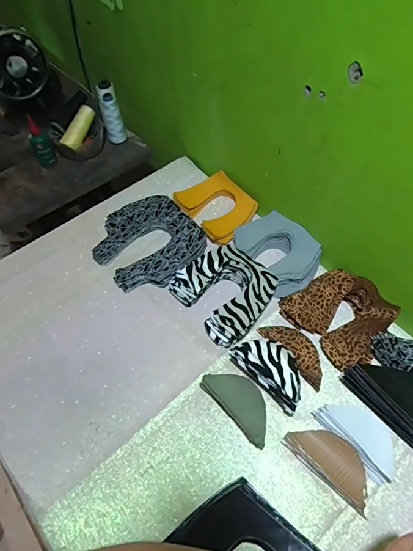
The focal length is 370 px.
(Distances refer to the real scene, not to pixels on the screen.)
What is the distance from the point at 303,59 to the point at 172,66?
1.036 feet

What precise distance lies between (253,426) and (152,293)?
11.26 inches

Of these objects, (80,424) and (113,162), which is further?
(113,162)

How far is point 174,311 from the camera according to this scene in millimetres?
645

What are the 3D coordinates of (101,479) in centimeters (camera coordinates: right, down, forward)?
(-14.4, 28.1, 50.7)

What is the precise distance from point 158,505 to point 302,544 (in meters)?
0.19

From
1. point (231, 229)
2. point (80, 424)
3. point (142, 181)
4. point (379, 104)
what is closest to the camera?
point (379, 104)

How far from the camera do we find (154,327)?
2.080 feet

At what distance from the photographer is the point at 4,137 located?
87.4 cm

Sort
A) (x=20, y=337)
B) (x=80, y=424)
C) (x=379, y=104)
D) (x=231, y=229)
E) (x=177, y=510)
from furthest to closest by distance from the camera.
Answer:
1. (x=231, y=229)
2. (x=20, y=337)
3. (x=80, y=424)
4. (x=177, y=510)
5. (x=379, y=104)

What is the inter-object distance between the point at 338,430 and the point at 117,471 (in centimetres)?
31.6

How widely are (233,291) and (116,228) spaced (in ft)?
0.86

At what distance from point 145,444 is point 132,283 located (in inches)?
10.69

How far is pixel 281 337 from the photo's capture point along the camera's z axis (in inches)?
23.47

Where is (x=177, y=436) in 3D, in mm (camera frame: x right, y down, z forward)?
(-42, 235, 537)

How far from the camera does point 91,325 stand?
0.63 meters

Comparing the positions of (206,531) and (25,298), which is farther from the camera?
(25,298)

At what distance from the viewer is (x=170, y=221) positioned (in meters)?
0.72

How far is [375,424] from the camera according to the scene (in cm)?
53.6

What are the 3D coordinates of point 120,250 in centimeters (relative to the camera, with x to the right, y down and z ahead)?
(-16.9, -4.9, 71.8)

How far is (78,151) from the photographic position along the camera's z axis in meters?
0.83

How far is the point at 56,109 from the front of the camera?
831mm

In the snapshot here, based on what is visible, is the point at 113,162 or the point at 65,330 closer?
the point at 65,330
